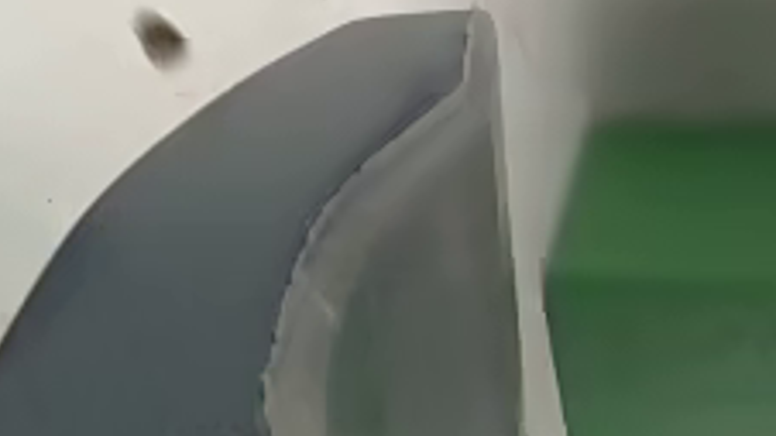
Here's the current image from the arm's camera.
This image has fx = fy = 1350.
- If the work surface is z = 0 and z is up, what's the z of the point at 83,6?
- Approx. 0.0 cm.
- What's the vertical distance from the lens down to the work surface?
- Approx. 17.6 cm.
